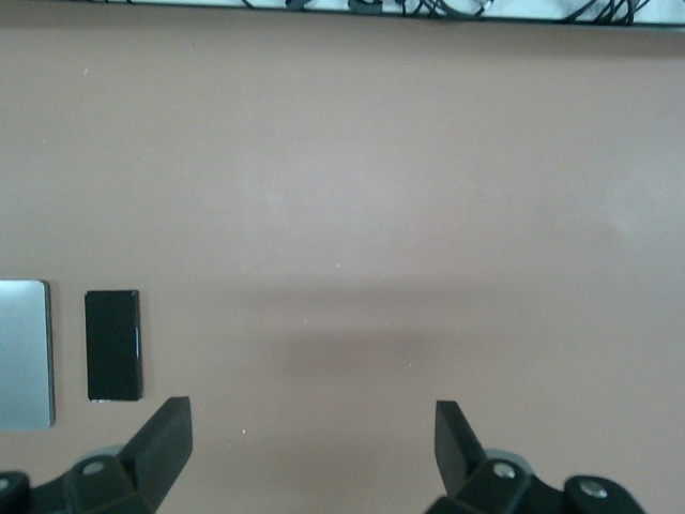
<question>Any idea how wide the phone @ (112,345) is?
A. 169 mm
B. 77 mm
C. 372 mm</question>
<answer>B</answer>
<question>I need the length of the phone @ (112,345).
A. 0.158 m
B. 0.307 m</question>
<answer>A</answer>
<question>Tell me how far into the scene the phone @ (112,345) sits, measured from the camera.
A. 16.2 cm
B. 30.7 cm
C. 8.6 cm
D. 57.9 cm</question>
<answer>D</answer>
